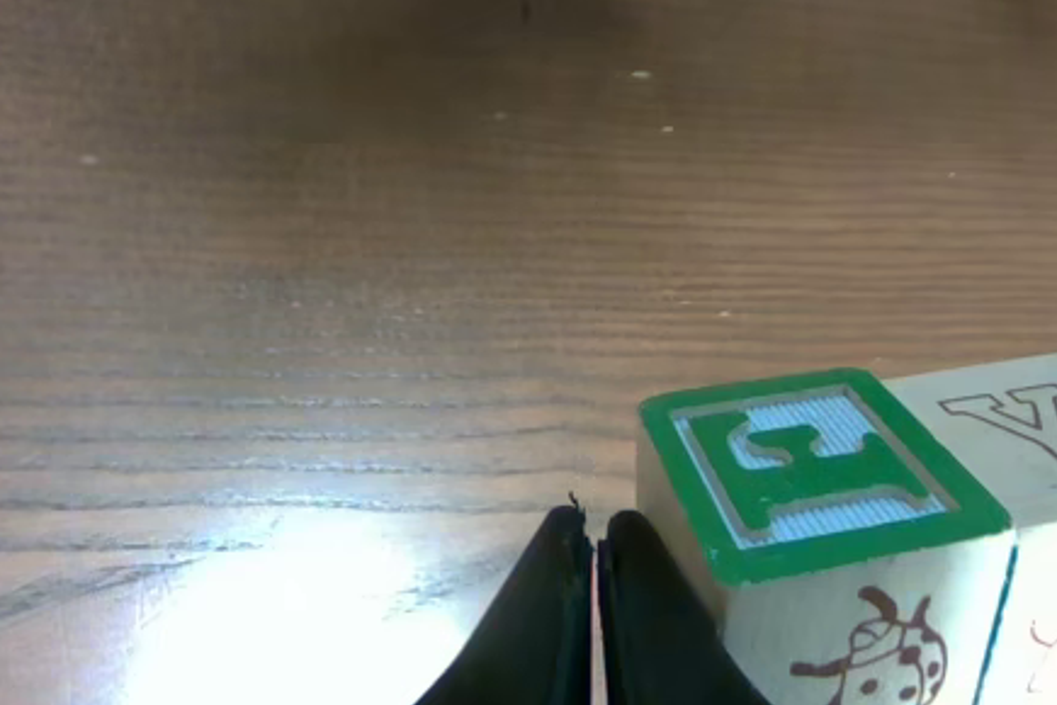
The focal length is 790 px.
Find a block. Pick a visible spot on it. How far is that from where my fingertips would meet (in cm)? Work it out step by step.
Where the fingertips would meet: pixel (592, 550), depth ~ 9.5 cm
Block: pixel (834, 533), depth ~ 7.9 cm
Forward = object depth - fingertip depth = 7.9 - 9.5 = -1.6 cm
Right of the fingertips ~ 2.4 cm
Down from the fingertips ~ -0.7 cm
Straight-line distance = sqrt(forward**2 + right**2 + down**2) = sqrt((-1.6)**2 + 2.4**2 + (-0.7)**2) = 3.0 cm
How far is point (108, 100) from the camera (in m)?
0.19
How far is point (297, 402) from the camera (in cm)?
20.0
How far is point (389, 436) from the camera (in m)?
0.21
